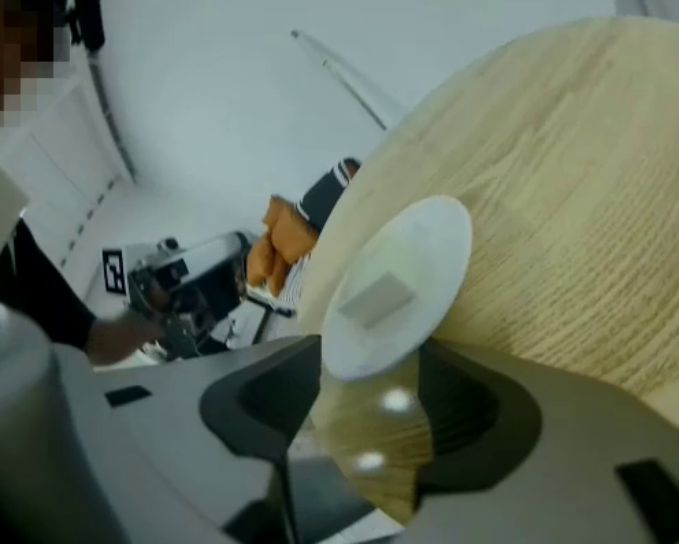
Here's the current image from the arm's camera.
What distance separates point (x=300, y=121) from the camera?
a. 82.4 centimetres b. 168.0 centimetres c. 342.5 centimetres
a.

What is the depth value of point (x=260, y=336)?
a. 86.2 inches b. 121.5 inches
b.

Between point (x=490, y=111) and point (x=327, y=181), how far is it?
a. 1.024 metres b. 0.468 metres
a.

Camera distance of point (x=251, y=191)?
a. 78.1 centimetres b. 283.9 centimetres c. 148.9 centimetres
c.

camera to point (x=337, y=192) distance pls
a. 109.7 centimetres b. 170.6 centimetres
a.

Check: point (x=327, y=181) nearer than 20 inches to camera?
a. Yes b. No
b.

